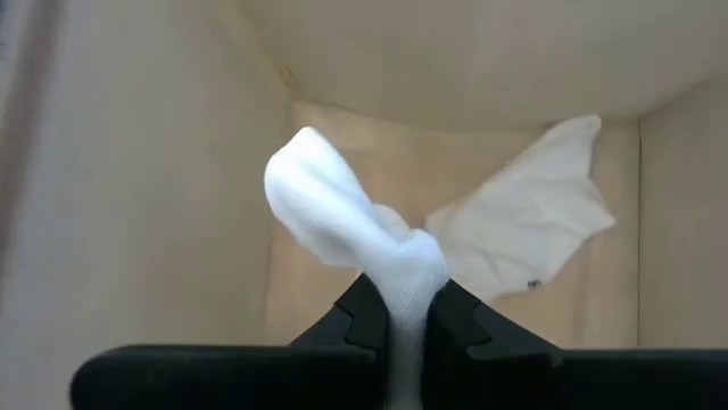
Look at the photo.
**Question:** Between the surface at (671, 336) and the surface at (133, 37), which is further from where the shot was taken?
**Answer:** The surface at (671, 336)

**Question:** Of the two, the surface at (113, 34) and the surface at (232, 91), which one is farther back?
**Answer:** The surface at (232, 91)

**Question:** Kindly provide the distance between the surface at (695, 275) and the surface at (559, 188).
**Answer:** 9.1 centimetres

